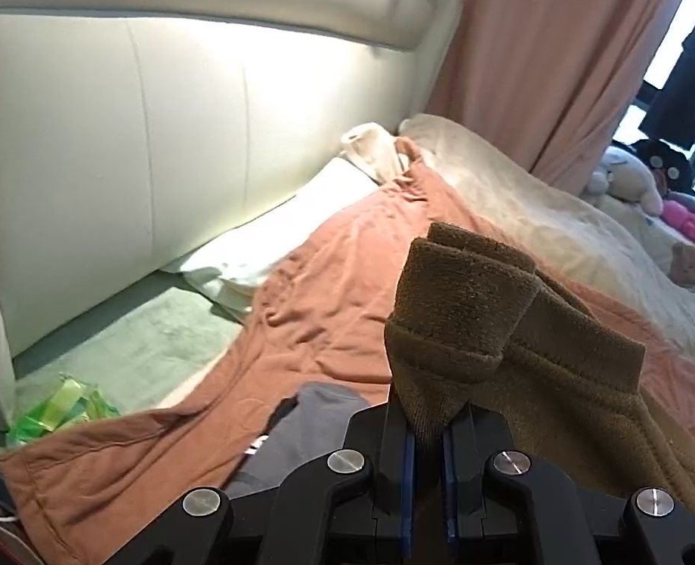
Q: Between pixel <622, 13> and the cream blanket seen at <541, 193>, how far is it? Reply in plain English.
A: The vector from the cream blanket seen at <541, 193> to pixel <622, 13> has a length of 80.5 cm.
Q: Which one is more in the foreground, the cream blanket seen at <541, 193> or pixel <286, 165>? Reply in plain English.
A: For the cream blanket seen at <541, 193> versus pixel <286, 165>, closer to the camera is pixel <286, 165>.
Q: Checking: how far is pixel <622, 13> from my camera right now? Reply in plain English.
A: In camera coordinates, pixel <622, 13> has a depth of 127.9 cm.
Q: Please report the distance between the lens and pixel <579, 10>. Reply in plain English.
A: Pixel <579, 10> appears at a camera distance of 134.3 cm.
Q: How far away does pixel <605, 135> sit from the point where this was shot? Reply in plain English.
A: In camera coordinates, pixel <605, 135> has a depth of 148.3 cm.
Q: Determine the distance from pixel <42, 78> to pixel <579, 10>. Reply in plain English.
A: Between pixel <42, 78> and pixel <579, 10>, the distance is 171.3 cm.
